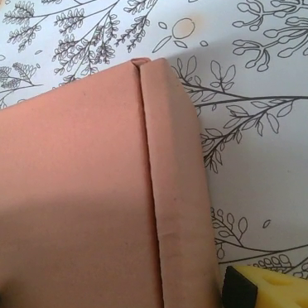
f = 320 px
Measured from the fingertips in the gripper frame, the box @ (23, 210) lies 3 centimetres to the left, 2 centimetres up and 1 centimetre forward.
